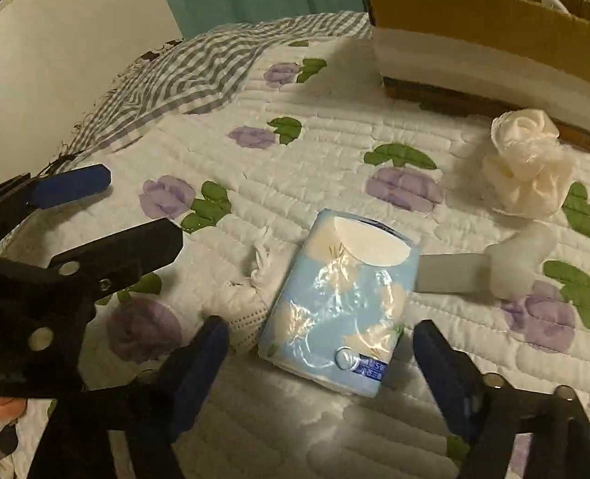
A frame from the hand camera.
* **estimated depth of the surface at (119, 119):** 29.8 cm
* **foreground pick, the tissue pack seen at (342, 299) vs the bed seen at (322, 157):** the tissue pack
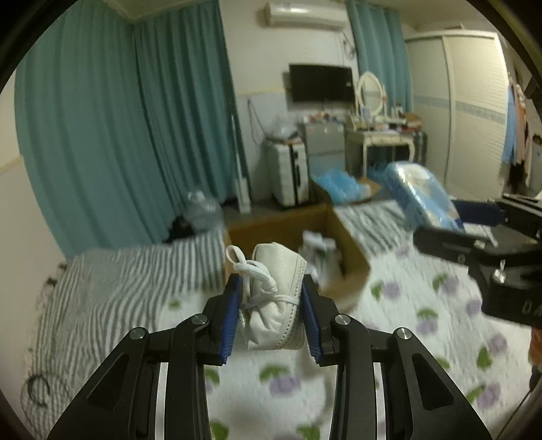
* **estimated depth of the surface at (124, 293):** 37.6 cm
* **foreground pick, the surface at (397, 78) vs the shoe seen at (276, 301):** the shoe seen at (276, 301)
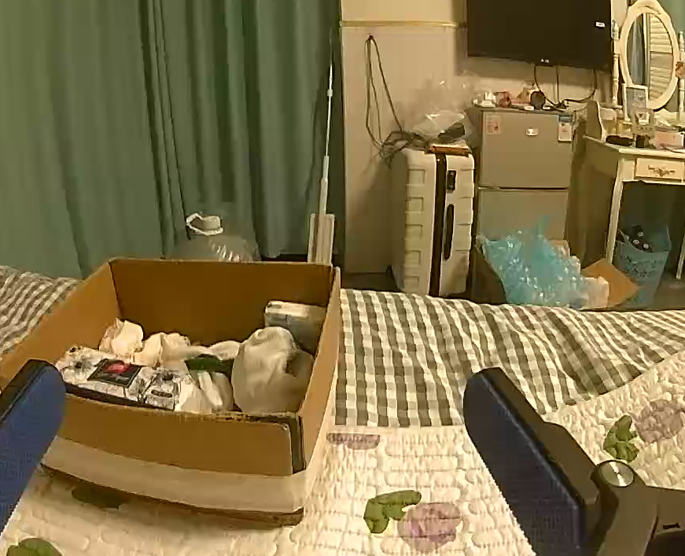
* **estimated depth of the surface at (178, 479):** 28.1 cm
* **foreground pick, the patterned pack seen at (118, 376) vs the dressing table seen at (661, 171):** the patterned pack
